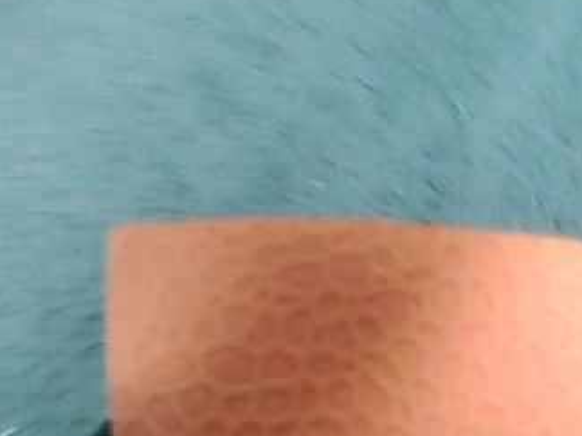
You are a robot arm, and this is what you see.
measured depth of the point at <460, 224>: 23 cm
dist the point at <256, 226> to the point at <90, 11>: 19 cm
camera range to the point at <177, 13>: 26 cm
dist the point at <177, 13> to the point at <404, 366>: 19 cm
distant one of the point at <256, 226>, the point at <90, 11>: the point at <90, 11>
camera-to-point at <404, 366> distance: 9 cm
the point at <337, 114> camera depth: 25 cm
